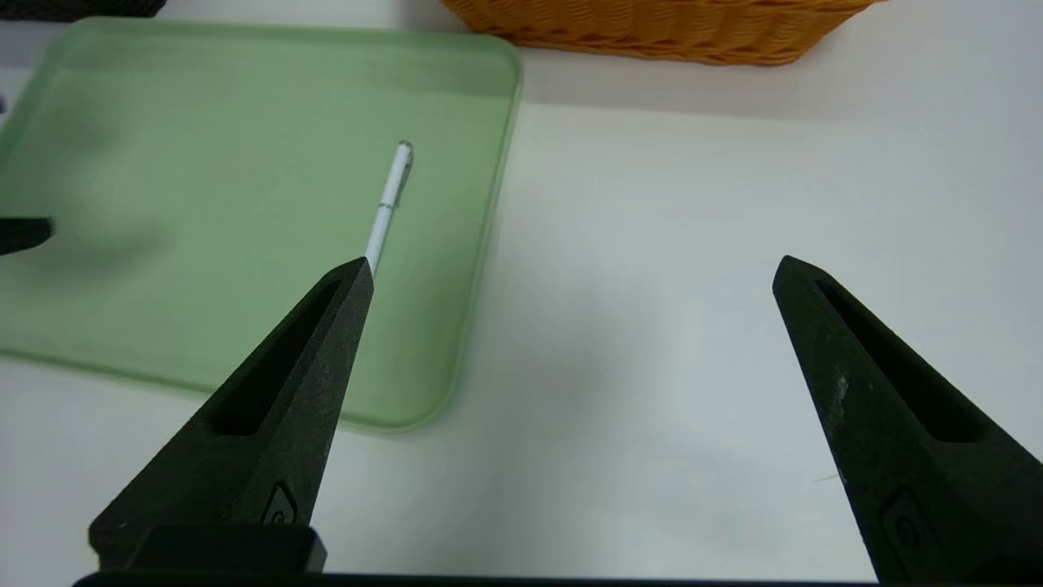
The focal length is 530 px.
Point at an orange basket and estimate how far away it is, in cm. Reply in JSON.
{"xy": [715, 31], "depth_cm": 30.6}
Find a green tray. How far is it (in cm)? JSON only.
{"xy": [200, 137], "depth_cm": 37.9}
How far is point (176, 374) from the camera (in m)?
0.321
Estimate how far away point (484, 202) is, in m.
0.333
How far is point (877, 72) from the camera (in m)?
0.332
